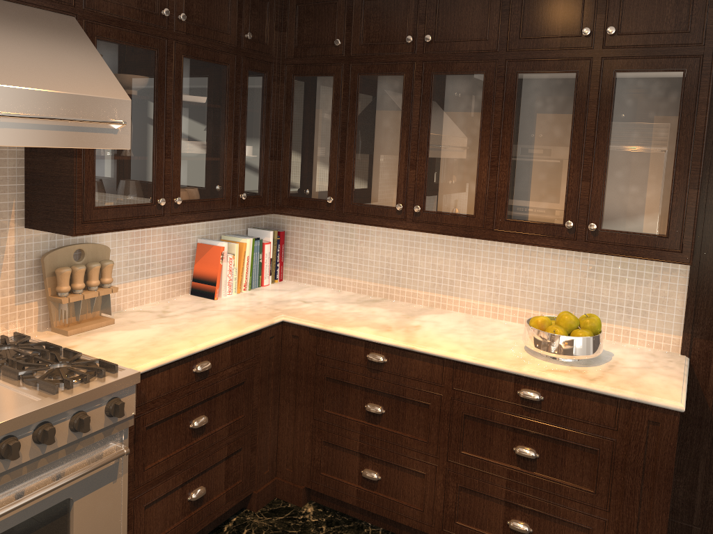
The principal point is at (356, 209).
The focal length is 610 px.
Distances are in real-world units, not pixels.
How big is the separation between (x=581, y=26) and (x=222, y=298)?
2105 mm

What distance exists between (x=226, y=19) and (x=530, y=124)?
146cm

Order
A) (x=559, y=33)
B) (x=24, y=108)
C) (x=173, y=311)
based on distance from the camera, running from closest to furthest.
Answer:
(x=24, y=108) → (x=559, y=33) → (x=173, y=311)

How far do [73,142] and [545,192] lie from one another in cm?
181

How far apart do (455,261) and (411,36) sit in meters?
1.13

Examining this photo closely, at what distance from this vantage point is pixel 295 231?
3.60m

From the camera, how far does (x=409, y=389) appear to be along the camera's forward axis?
2.62m

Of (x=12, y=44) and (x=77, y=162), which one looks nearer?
(x=12, y=44)

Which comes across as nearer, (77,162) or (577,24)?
(77,162)

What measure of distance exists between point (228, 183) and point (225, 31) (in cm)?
71

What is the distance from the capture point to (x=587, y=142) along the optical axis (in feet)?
8.18

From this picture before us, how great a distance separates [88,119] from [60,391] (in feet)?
2.80

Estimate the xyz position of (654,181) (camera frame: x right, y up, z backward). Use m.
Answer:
(1.16, 0.11, -2.39)

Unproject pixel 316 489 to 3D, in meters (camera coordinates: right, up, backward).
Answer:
(-0.19, -1.33, -2.90)

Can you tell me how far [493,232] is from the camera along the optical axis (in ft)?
8.89

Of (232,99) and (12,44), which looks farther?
(232,99)

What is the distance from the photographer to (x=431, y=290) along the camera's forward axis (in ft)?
10.5

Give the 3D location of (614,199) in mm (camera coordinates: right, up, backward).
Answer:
(1033, 36, -2462)

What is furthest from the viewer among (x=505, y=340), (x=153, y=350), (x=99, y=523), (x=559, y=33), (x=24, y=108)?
(x=505, y=340)

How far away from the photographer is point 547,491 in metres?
2.36

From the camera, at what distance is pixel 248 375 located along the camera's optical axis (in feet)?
9.01

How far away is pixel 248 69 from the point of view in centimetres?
301

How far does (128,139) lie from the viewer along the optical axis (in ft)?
6.78
